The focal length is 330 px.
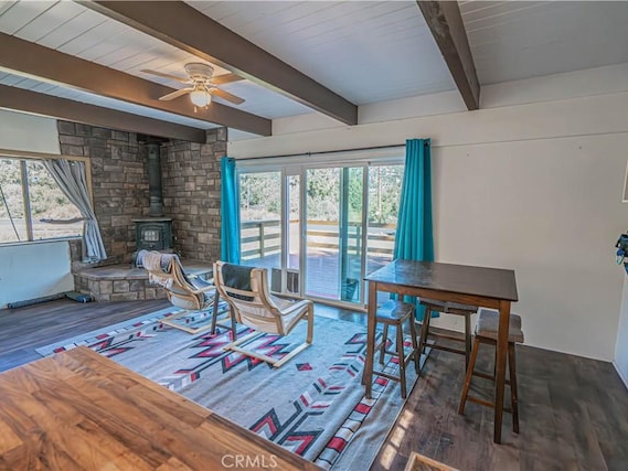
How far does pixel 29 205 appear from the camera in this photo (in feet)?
14.7

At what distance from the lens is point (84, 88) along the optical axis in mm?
2728

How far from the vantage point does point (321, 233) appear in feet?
15.1

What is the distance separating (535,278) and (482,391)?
1409 millimetres

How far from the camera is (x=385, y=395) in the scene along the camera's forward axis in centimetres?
250

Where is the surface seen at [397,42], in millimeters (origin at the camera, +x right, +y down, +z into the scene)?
(622, -1446, 2472)

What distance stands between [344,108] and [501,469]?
3463mm

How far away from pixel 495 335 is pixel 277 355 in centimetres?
182

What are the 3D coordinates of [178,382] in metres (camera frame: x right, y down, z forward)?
(-1.11, 1.19, 2.59)

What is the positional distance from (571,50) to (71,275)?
21.4ft

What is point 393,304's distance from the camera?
108 inches

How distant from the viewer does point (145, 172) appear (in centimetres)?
587

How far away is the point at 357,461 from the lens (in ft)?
6.18

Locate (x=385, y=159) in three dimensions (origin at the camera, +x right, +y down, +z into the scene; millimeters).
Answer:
(866, -929, 4021)

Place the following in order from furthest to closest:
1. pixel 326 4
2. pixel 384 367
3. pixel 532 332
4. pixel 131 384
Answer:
pixel 532 332 > pixel 384 367 > pixel 326 4 > pixel 131 384

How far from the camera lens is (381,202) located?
163 inches

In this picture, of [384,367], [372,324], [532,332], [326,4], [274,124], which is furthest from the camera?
[274,124]

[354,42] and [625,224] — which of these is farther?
[625,224]

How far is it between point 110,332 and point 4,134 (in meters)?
3.08

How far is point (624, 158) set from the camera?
2943mm

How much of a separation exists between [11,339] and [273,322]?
2929 millimetres

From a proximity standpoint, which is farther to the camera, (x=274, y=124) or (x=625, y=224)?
(x=274, y=124)
